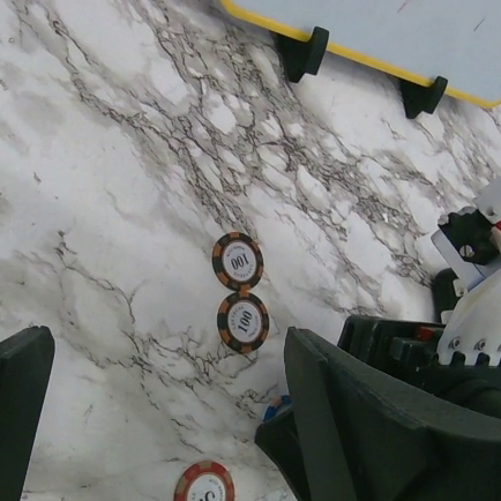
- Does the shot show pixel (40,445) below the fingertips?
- yes
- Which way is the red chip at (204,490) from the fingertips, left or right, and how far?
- right 0.017 metres
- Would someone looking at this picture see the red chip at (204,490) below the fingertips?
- yes
